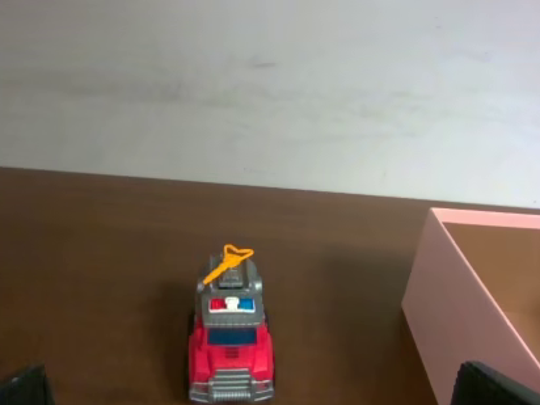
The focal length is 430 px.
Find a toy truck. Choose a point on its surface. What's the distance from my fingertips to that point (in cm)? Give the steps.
Where the fingertips would meet: pixel (252, 387), depth ≈ 9.5 cm
Toy truck: pixel (230, 342), depth ≈ 28.1 cm
Ahead = object depth − fingertip depth = 28.1 − 9.5 = 18.6 cm
Right of the fingertips ≈ -1.6 cm
Down from the fingertips ≈ 3.6 cm
Straight-line distance = √(ahead² + right² + down²) = √(18.6² + (-1.6)² + 3.6²) = 19.0 cm
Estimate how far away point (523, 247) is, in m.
0.364
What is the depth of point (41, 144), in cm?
63.5
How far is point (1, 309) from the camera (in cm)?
36.7
